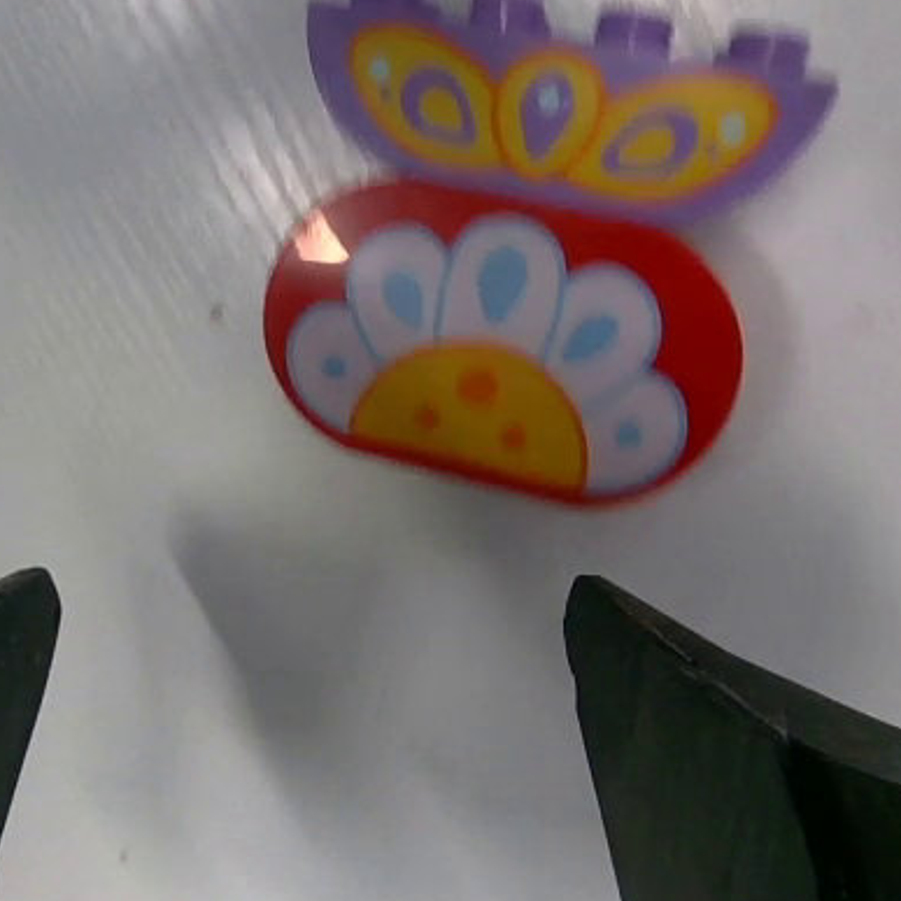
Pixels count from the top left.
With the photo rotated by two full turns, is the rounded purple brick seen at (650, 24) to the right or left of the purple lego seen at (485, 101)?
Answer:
right
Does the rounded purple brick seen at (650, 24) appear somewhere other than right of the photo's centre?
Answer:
no
